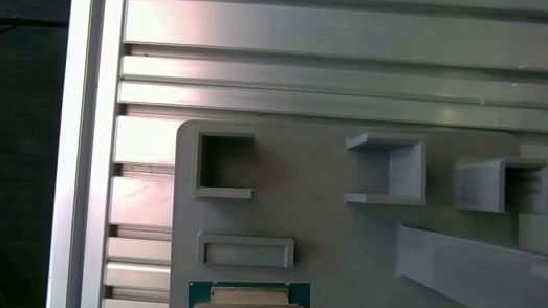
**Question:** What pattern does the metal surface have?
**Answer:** It has long parallel ridges and grooves.

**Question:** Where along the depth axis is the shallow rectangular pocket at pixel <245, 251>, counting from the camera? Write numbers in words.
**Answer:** Twenty-five centimetres.

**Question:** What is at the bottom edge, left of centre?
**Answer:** A green piece with a beige top, partly cut off

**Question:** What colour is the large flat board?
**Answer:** Grey

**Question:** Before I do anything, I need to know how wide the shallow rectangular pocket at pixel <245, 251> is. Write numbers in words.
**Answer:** Two centimetres.

